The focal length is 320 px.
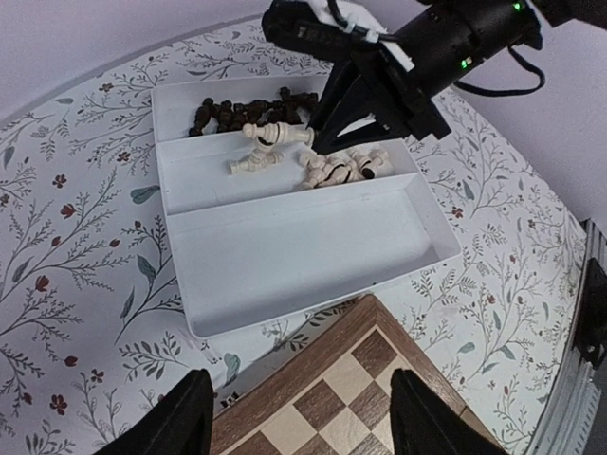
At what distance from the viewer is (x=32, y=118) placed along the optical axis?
0.945 ft

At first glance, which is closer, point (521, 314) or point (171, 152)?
point (171, 152)

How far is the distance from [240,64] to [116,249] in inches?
11.65

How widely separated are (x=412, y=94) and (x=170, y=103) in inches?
10.38

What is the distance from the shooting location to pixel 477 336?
0.30 meters

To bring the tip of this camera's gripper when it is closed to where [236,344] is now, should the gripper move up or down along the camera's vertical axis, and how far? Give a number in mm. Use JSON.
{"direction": "down", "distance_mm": 46}

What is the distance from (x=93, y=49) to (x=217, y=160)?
0.889 feet

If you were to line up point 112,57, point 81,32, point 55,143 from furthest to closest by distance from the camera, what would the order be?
point 112,57 → point 81,32 → point 55,143

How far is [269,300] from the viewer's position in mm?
267

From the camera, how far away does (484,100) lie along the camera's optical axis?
53.0 centimetres

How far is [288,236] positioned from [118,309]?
0.17 meters

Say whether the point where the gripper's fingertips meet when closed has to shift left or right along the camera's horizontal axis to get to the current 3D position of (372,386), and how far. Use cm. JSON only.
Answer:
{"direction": "right", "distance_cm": 5.6}

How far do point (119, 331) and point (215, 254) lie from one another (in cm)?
10.6

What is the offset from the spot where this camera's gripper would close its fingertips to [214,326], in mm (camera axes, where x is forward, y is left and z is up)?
(151, 69, -31)

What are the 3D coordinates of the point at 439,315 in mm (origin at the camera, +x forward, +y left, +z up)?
(300, -141, -94)

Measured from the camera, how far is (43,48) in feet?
0.91

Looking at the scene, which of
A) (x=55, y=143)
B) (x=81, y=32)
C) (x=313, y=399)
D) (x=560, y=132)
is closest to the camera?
(x=313, y=399)

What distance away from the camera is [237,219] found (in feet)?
0.94

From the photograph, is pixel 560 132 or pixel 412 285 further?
pixel 560 132

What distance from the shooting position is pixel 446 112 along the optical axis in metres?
0.48

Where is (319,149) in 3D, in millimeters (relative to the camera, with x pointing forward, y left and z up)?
(268, -15, 62)

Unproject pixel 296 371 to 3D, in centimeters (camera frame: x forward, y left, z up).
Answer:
(22.3, 0.3, -10.9)

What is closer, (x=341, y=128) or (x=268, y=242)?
(x=341, y=128)

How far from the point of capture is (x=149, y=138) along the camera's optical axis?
0.31 m

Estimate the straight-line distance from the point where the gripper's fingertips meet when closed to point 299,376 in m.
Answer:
0.14

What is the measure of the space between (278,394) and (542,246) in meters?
0.43

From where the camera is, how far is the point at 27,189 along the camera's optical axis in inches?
9.87
